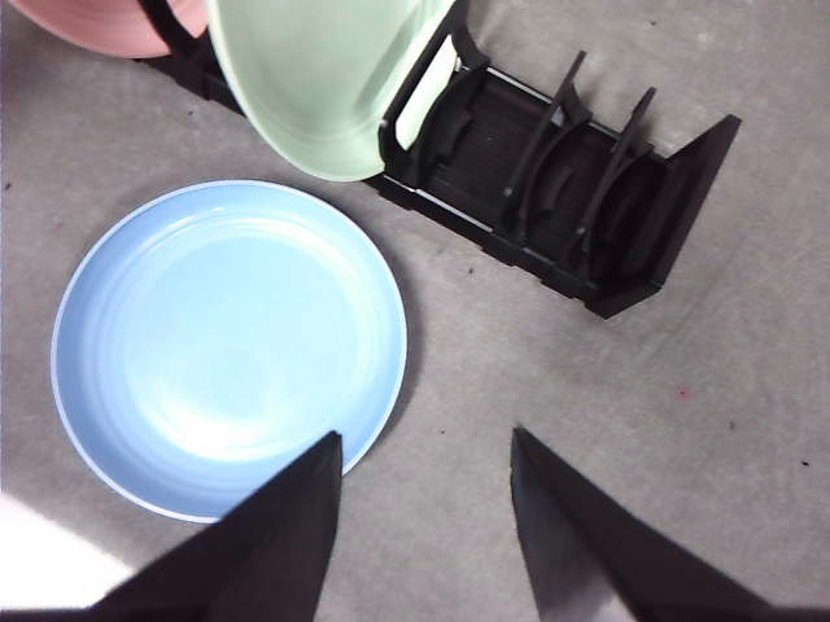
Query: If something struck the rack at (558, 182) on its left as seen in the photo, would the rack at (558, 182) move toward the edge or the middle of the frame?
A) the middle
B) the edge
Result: B) the edge
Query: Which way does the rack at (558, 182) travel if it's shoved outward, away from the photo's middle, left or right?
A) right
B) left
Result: A) right
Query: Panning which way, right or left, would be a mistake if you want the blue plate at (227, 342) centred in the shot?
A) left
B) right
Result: B) right
